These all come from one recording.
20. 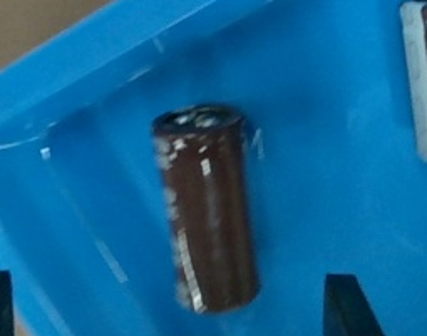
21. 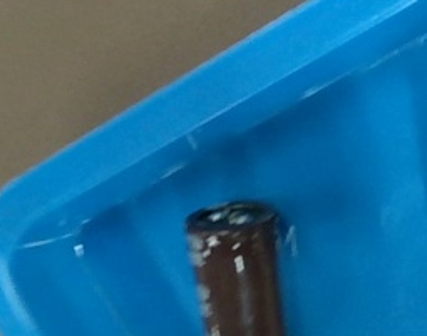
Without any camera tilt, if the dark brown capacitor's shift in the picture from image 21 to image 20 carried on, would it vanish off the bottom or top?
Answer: top
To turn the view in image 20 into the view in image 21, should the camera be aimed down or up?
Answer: up
